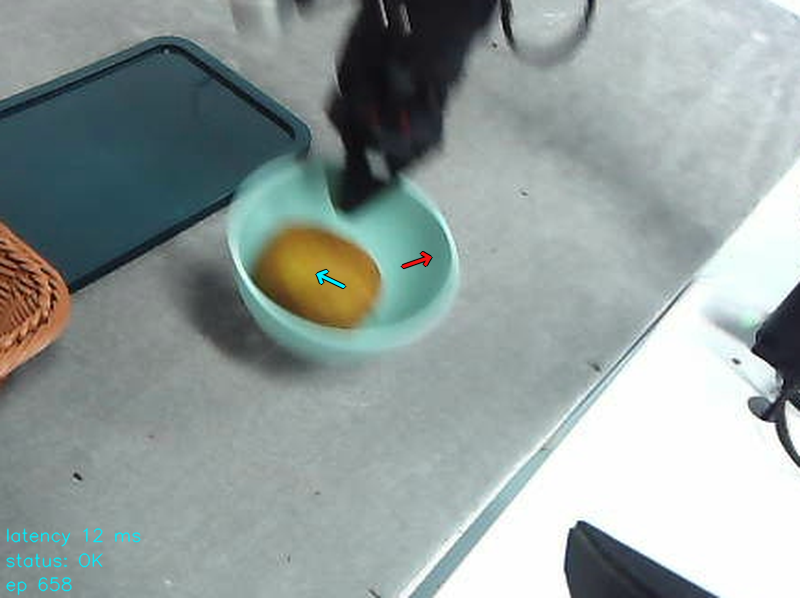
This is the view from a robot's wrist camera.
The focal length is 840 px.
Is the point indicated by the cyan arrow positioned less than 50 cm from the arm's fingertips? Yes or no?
yes

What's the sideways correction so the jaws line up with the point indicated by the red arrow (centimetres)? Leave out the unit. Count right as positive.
8.6

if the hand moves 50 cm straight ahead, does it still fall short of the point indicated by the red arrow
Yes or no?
no

